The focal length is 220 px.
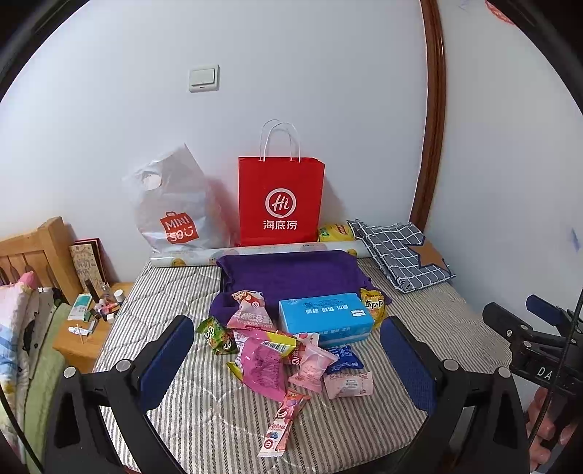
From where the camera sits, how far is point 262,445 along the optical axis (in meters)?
0.195

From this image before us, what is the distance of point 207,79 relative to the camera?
0.464m

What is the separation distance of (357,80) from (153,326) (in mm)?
871

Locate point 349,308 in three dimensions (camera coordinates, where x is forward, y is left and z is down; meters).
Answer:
(0.380, -0.111, 0.098)

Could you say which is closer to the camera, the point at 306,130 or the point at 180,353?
the point at 180,353

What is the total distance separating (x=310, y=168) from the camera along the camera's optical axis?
1.833 feet

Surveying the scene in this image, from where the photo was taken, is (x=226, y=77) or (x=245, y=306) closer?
(x=245, y=306)

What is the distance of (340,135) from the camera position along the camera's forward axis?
0.628m

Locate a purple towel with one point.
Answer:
[291, 273]

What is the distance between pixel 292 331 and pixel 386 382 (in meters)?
0.183

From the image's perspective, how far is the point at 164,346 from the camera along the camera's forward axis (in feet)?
0.237

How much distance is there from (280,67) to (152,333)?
748 millimetres

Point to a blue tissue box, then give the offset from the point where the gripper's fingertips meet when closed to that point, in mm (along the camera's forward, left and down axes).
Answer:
(325, 315), offset (233, -64, 69)

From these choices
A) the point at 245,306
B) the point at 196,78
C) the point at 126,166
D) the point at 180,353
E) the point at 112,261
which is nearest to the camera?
the point at 180,353

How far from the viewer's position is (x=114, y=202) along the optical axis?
586 millimetres

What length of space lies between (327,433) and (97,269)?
2.955ft

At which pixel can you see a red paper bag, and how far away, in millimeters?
[281,200], 599 millimeters

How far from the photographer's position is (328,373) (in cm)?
31.2

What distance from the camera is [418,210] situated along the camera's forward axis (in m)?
0.779

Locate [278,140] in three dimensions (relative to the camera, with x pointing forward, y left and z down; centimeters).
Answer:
(60.8, 2.5, -33.6)
